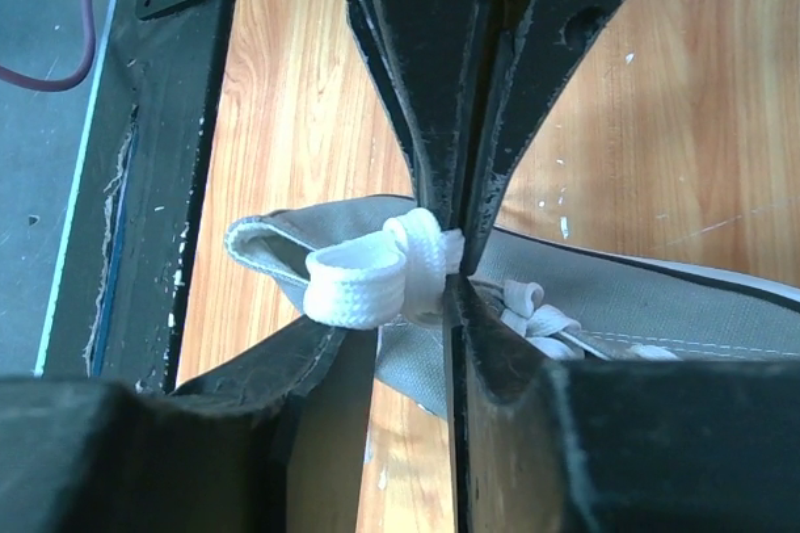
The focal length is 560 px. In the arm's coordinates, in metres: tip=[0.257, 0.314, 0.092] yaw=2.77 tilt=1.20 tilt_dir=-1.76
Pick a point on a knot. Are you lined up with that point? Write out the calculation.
Knot: at (377, 276)
Spot straight below the gripper: (510, 312)
Error right in the picture: about 0.016 m (measured in the arm's xy plane; from this camera angle, the point appears left of the landing spot)
Error up in the picture: about -0.006 m (measured in the arm's xy plane; from this camera angle, the point appears above the landing spot)
Picture right, in the arm's axes = (cos(yaw), sin(yaw)) = (cos(2.77), sin(2.77)) = (-0.932, 0.363)
Picture up, in the arm's axes = (-sin(yaw), cos(yaw)) = (-0.363, -0.932)
Move = error right * picture right + error up * picture up = 0.016 * (-0.932, 0.363) + (-0.006) * (-0.363, -0.932) = (-0.013, 0.011) m
New position = tip + move = (0.257, 0.314) + (-0.013, 0.011) = (0.244, 0.325) m
Length of the move = sqrt((-0.013)^2 + 0.011^2) = 0.017 m
Lined up (within 0.02 m)? 0.017 < 0.02, so yes
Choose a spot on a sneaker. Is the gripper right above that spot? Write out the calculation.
Sneaker: at (659, 310)
Spot straight below the gripper: (510, 312)
Error right in the picture: about 0.057 m
Error up in the picture: about -0.007 m
Picture right, in the arm's axes = (cos(yaw), sin(yaw)) = (cos(2.77), sin(2.77)) = (-0.932, 0.363)
Picture up, in the arm's axes = (-sin(yaw), cos(yaw)) = (-0.363, -0.932)
Move = error right * picture right + error up * picture up = 0.057 * (-0.932, 0.363) + (-0.007) * (-0.363, -0.932) = (-0.051, 0.027) m
New position = tip + move = (0.257, 0.314) + (-0.051, 0.027) = (0.206, 0.341) m
Length of the move = sqrt((-0.051)^2 + 0.027^2) = 0.058 m
Lined up (within 0.02 m)? 0.058 >= 0.02, so no
